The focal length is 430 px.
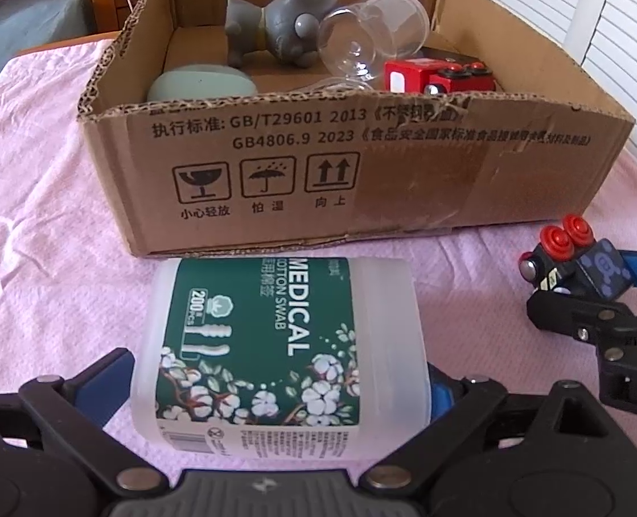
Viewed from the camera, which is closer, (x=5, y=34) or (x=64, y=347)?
(x=64, y=347)

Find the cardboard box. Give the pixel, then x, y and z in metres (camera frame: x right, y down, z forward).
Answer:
(383, 168), at (0.026, -0.035, 0.161)

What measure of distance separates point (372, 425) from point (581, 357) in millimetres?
131

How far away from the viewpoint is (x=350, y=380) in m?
0.11

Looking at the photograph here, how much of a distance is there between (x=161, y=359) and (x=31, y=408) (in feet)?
0.14

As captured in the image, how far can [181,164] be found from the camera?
13.9 centimetres

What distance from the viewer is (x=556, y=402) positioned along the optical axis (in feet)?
0.27

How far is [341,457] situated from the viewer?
109mm

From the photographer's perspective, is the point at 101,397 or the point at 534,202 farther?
the point at 534,202

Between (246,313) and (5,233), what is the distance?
152 mm

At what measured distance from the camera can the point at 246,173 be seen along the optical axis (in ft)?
0.49

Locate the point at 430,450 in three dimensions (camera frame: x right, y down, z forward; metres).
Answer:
(0.021, 0.034, 0.069)

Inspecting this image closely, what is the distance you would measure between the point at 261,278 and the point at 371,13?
197 mm

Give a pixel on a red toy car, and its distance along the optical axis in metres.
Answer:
(434, 77), 0.204 metres

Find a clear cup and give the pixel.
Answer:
(372, 37)

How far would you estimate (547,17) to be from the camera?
58.3cm

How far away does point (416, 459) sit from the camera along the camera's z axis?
0.218 ft

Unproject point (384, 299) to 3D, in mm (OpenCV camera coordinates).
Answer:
(20, 12, 127)

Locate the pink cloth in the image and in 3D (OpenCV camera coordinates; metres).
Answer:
(1, 224), at (-0.164, -0.017, 0.177)

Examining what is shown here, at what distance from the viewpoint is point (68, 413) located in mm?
71

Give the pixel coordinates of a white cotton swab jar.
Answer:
(280,344)
